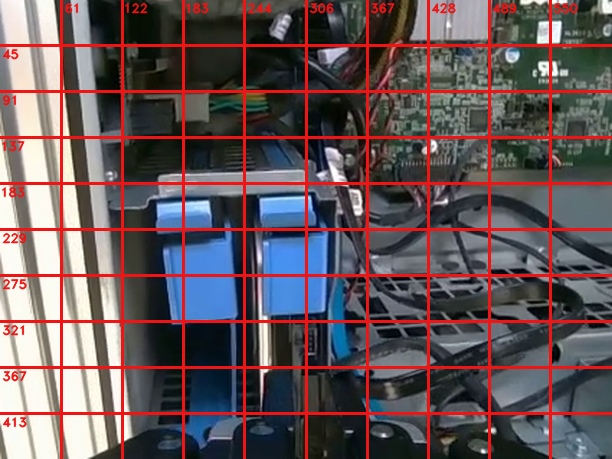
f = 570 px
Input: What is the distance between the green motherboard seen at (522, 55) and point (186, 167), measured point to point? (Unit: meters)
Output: about 0.218 metres
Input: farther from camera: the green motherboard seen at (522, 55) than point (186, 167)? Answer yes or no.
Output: yes
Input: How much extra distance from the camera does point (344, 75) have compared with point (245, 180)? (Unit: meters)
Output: about 0.077 metres
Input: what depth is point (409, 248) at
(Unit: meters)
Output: about 0.351 metres
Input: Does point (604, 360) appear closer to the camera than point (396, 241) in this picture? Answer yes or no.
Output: yes
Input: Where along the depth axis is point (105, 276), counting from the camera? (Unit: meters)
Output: about 0.159 metres
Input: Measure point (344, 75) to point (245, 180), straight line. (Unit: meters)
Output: about 0.099 metres
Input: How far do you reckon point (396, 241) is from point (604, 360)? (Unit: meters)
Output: about 0.125 metres
